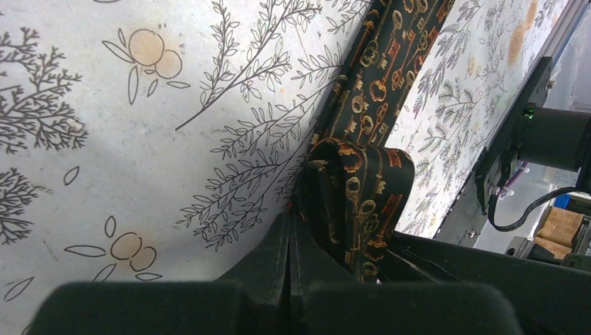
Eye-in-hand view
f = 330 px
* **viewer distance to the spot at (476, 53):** 262 millimeters.
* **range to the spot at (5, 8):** 73 millimeters.
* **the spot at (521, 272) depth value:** 107 millimeters.
